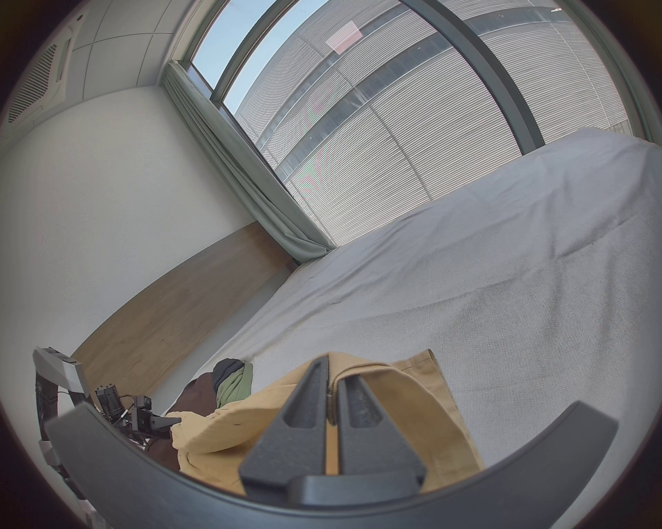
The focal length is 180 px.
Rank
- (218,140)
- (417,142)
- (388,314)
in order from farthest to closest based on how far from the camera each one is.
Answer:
1. (218,140)
2. (417,142)
3. (388,314)

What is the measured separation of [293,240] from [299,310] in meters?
0.670

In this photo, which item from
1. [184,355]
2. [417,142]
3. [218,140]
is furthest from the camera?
[218,140]

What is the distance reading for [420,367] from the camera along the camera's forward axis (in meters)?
0.178

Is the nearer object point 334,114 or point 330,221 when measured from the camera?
point 334,114

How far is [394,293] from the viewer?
35.5cm

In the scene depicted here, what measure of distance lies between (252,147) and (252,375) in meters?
1.363

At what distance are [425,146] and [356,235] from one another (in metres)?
0.664

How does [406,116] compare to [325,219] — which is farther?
[325,219]

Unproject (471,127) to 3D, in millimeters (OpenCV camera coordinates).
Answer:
(690, -664, 589)

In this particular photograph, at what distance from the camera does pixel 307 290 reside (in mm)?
733

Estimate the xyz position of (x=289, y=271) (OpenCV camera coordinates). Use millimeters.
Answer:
(-297, 54, 1293)

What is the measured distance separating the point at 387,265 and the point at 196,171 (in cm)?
144.6

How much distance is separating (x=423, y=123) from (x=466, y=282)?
0.899m

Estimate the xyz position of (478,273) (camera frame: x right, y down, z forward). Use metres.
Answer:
(0.242, 0.015, 0.238)

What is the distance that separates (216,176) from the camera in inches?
45.38

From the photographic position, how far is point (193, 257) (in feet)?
2.864

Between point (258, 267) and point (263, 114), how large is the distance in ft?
3.578

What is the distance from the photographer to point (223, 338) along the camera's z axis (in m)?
0.833

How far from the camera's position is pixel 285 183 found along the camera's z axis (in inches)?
47.18

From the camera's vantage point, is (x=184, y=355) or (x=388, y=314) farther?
(x=184, y=355)

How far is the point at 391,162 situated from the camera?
2.836 ft

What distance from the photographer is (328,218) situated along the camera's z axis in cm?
118.4
